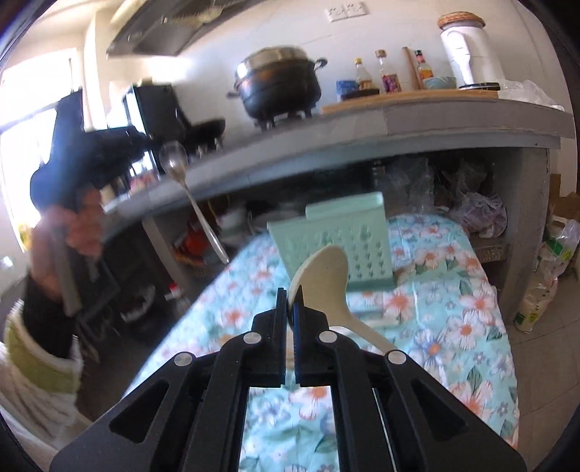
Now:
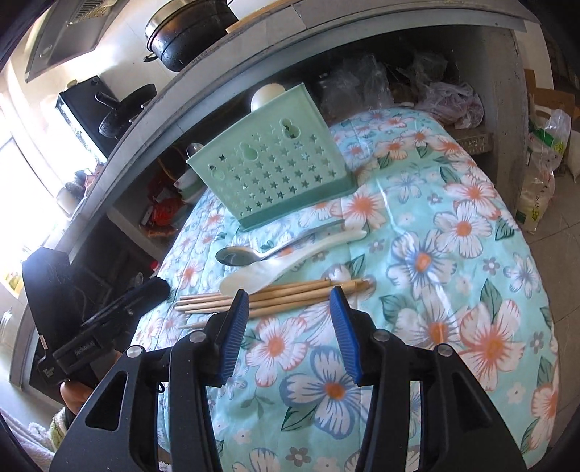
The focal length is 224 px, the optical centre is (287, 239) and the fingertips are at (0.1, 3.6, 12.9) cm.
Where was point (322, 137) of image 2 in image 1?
[384, 244]
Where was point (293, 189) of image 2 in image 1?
[349, 277]
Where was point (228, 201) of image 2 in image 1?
[292, 270]
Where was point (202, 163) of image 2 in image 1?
[281, 234]
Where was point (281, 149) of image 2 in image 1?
[352, 246]
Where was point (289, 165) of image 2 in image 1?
[353, 259]
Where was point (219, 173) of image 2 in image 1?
[293, 246]
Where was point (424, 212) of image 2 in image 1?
[441, 315]
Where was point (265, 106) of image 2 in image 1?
[353, 210]
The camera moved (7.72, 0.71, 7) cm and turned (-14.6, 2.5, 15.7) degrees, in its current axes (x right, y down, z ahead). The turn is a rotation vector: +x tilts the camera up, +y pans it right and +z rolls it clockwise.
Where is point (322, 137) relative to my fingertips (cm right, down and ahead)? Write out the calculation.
In image 1: (384, 244)
Lens distortion: too large to triangulate
Depth by eye ≈ 22.8 cm
Right of the camera ≈ 3.9 cm
Down from the camera ≈ -11.4 cm
Offset = (right, down, depth) - fingertips = (3.9, -11.4, 22.8) - (0.1, 3.6, 12.9) = (3.8, -15.0, 9.9) cm
Between the fingers? no
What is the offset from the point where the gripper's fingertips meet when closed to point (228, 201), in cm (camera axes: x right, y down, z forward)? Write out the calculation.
In image 1: (292, 270)
Lens distortion: small
Without the rotation = (292, 270) rotated by (14.6, -2.5, -15.7) degrees = (283, 212)
Shift in x = 283 - 228 = 55 px
Pixels from centre = 283 - 287 = -4 px
Depth = (focal length × move right - pixels from centre × move ahead) / shift = (224 × 7.72 - (-4) × 7) / 55 = (1729.28 - (-28)) / 55 = 1757.28 / 55 = 32.0 cm
Right of the camera ≈ -8.7 cm
Down from the camera ≈ -5.7 cm
Offset = (right, down, depth) - fingertips = (-8.7, -5.7, 32.0) - (0.1, 3.6, 12.9) = (-8.8, -9.3, 19.1) cm
Between the fingers? no
